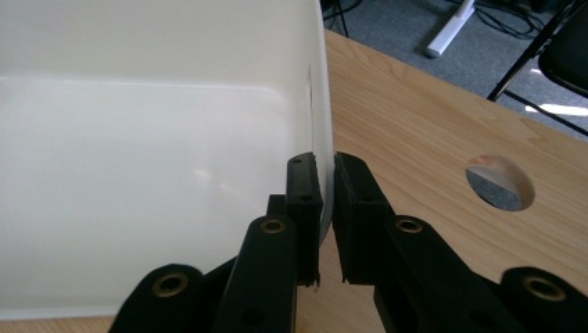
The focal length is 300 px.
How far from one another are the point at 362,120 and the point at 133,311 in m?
0.227

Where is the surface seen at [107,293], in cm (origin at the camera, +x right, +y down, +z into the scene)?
(-10.3, 7.1, 16.6)

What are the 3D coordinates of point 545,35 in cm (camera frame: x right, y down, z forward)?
(55.0, -28.6, 65.4)

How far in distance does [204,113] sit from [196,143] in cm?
3.0

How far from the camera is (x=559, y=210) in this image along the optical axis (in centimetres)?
21.3

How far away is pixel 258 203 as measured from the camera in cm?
20.1

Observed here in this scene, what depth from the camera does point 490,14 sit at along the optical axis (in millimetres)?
1522

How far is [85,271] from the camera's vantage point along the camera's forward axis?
17.1 centimetres

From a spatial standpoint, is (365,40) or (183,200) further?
(365,40)

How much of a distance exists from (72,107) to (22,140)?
4.0 centimetres

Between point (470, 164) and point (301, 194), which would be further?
point (470, 164)

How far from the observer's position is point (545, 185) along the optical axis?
22.4 centimetres

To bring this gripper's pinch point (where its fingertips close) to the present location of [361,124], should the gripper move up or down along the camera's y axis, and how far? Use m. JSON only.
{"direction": "up", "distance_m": 0.041}

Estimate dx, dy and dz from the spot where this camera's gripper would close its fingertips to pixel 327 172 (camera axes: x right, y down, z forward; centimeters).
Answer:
(0.2, -0.4, -1.4)

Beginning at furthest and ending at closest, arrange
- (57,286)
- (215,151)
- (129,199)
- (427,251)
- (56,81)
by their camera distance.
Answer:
(56,81) > (215,151) > (129,199) > (57,286) > (427,251)

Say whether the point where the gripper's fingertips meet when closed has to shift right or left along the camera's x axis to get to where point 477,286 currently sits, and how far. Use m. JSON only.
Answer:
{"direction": "right", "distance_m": 0.024}

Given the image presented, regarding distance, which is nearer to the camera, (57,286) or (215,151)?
(57,286)

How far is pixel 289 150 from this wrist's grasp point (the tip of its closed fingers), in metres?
0.115

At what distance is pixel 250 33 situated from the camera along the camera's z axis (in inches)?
8.82

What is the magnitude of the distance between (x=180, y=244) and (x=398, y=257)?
0.502 ft

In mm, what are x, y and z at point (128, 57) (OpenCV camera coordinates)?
(-131, -86, 238)

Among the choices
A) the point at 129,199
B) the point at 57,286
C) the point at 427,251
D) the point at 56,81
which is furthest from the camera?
the point at 56,81

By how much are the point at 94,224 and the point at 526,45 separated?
71.31 inches

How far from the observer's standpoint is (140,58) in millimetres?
239

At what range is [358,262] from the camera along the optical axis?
0.255 ft

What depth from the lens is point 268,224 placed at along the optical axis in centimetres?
7.4

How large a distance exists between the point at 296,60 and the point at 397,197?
0.127m
